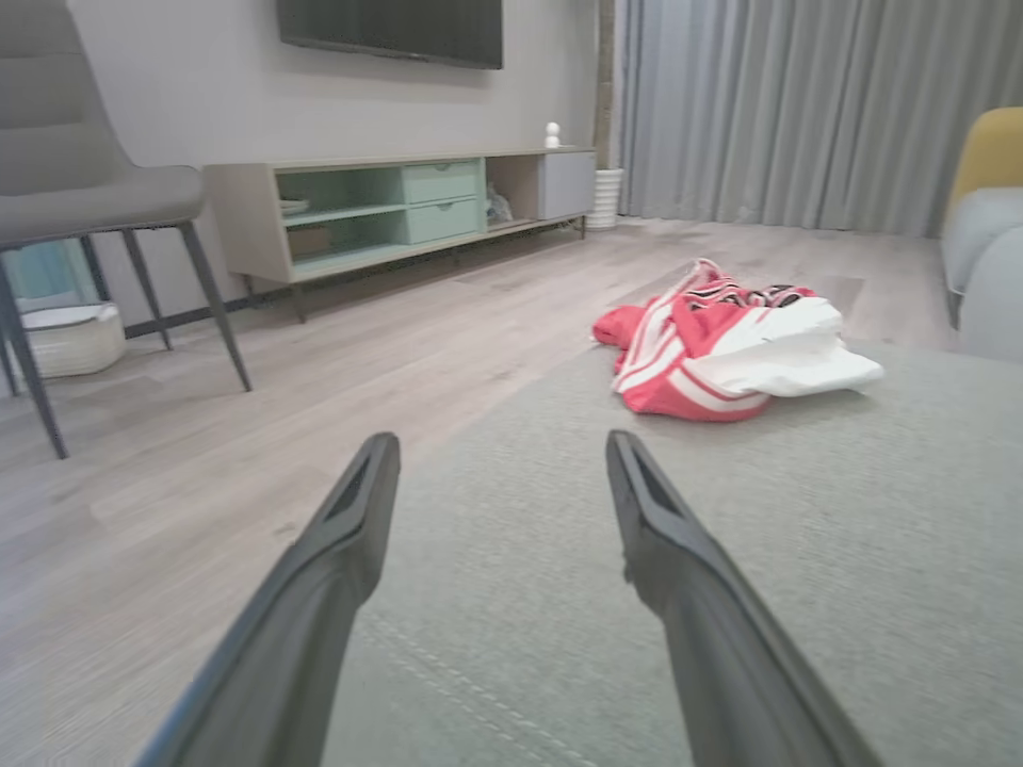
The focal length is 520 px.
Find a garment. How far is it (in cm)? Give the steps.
Position in the image: (729, 347)
Edges: (615, 370), (832, 306)
Span in pixels = √((832 - 615)² + (370 - 306)²) = 226 px
True span ≈ 15.1 cm
Distance from the camera = focal length × true span / span in pixels = 520 × 15.1 / 226 = 34.7 cm
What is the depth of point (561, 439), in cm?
33.6
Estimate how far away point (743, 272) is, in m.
2.267
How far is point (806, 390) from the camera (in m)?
0.321
